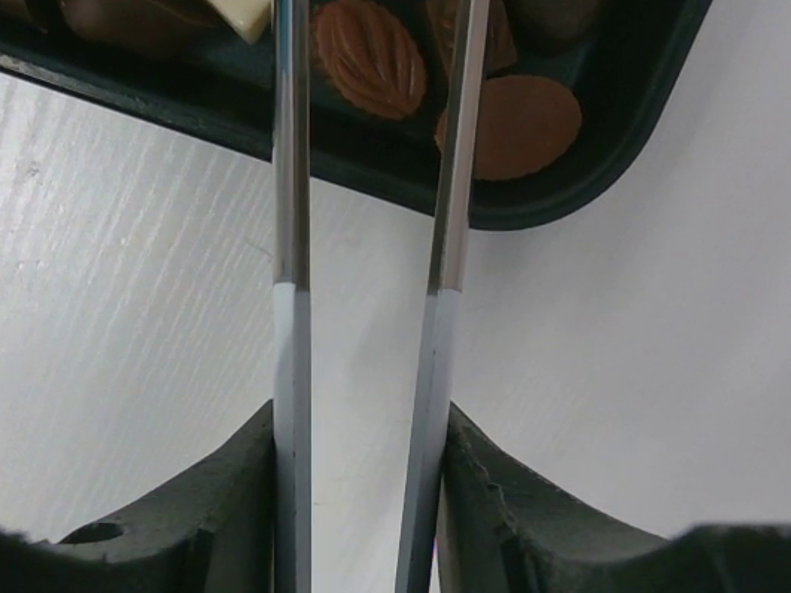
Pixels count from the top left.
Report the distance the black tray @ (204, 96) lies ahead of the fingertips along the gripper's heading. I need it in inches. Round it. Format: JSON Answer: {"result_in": 2}
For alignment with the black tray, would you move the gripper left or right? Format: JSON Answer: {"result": "left"}
